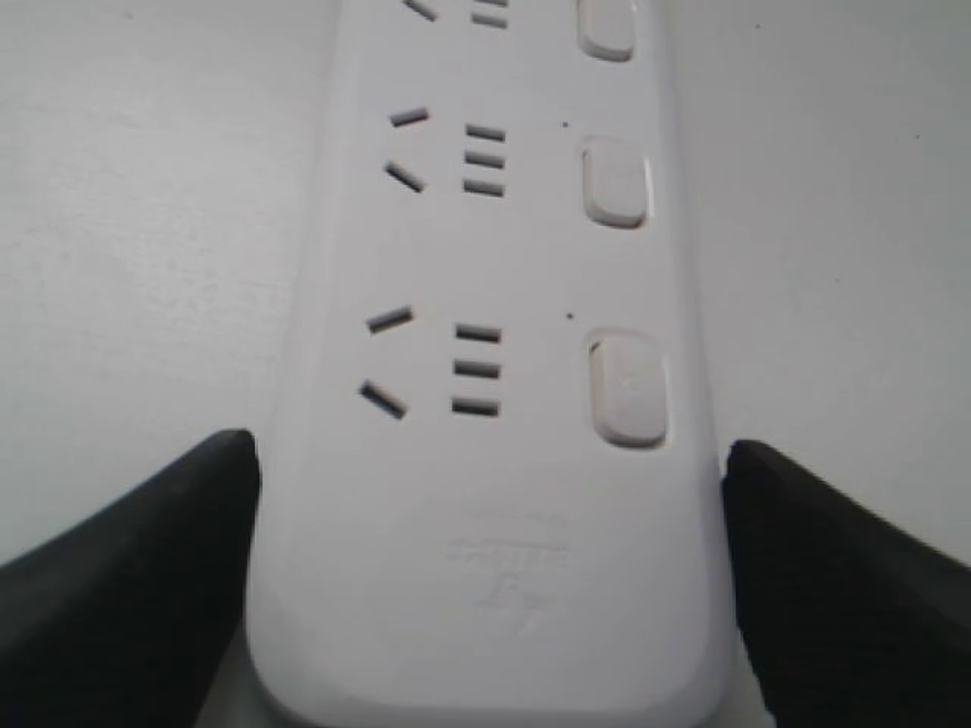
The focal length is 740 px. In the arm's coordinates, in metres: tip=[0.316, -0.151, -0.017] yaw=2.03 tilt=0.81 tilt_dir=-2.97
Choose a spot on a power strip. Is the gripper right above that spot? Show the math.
Power strip: at (490, 546)
Spot straight below the gripper: (493, 529)
Offset right in the picture ~ -0.009 m
Offset up in the picture ~ -0.007 m
Picture right, in the arm's axes = (cos(yaw), sin(yaw)) = (cos(2.03), sin(2.03)) = (-0.443, 0.896)
Picture up, in the arm's axes = (-sin(yaw), cos(yaw)) = (-0.896, -0.443)
Move = offset right * picture right + offset up * picture up = -0.009 * (-0.443, 0.896) + (-0.007) * (-0.896, -0.443) = (0.010, -0.005) m
Target = tip + move = (0.316, -0.151) + (0.010, -0.005) = (0.326, -0.156) m
Distance to move = sqrt(0.010**2 + (-0.005)**2) = 0.011 m
Lined up (within 0.02 m)? 0.011 < 0.02, so yes
